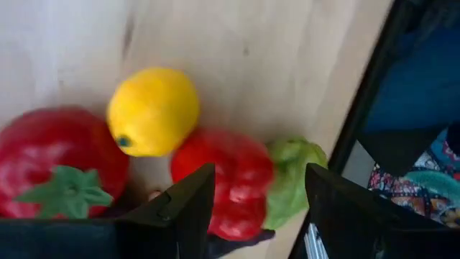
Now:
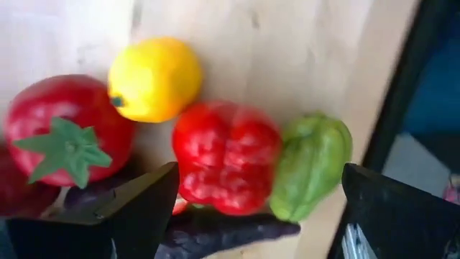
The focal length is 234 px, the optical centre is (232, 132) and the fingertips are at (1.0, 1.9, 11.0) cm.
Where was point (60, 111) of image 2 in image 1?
[57, 154]
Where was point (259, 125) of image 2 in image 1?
[258, 158]
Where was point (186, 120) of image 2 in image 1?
[189, 154]
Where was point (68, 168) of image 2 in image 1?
[67, 212]
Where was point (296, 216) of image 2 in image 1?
[274, 226]
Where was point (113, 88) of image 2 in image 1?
[116, 127]
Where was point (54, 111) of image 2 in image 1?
[49, 154]
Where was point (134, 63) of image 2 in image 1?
[138, 101]
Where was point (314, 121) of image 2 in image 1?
[297, 146]
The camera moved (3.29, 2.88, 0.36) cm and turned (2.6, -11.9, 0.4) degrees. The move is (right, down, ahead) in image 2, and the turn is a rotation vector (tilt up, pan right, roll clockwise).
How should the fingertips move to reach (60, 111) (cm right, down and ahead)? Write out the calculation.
In image 1: (57, 154)
Lens distortion: small
Corrected for the turn = (57, 154) rotated by (-2.6, 11.9, -0.4) degrees = (123, 163)
Shift in x = 123 − 60 = 63 px
Pixels from centre = 123 − 232 = -109 px
Depth = (focal length × move right − pixels from centre × move ahead) ÷ shift = (234 × 3.29 − (-109) × 0.36) ÷ 63 = (769.86 − (-39.24)) ÷ 63 = 809.1 ÷ 63 = 12.8 cm
Right of the camera = (x − centre x) × depth ÷ focal length = (60 − 232) × 12.8 ÷ 234 = -9.4 cm
Down from the camera = (y − centre y) × depth ÷ focal length = (111 − 132) × 12.8 ÷ 234 = -1.1 cm
From the fingertips = (right, down, depth) − fingertips = (-9.4, -1.1, 12.8) − (1.0, 1.9, 11.0) = (-10.4, -3.0, 1.8) cm
If I closed now, would that point be between the fingertips? no
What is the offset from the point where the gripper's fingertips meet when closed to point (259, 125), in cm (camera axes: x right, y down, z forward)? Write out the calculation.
In image 1: (258, 158)
Lens distortion: small
Corrected for the turn = (258, 158) rotated by (-2.6, 11.9, -0.4) degrees = (310, 170)
Shift in x = 310 − 259 = 51 px
Pixels from centre = 310 − 232 = 78 px
Depth = (focal length × move right − pixels from centre × move ahead) ÷ shift = (234 × 3.29 − 78 × 0.36) ÷ 51 = (769.86 − 28.08) ÷ 51 = 741.78 ÷ 51 = 14.5 cm
Right of the camera = (x − centre x) × depth ÷ focal length = (259 − 232) × 14.5 ÷ 234 = 1.7 cm
Down from the camera = (y − centre y) × depth ÷ focal length = (125 − 132) × 14.5 ÷ 234 = -0.4 cm
From the fingertips = (right, down, depth) − fingertips = (1.7, -0.4, 14.5) − (1.0, 1.9, 11.0) = (0.7, -2.3, 3.5) cm
If I closed now, would that point be between the fingertips? no
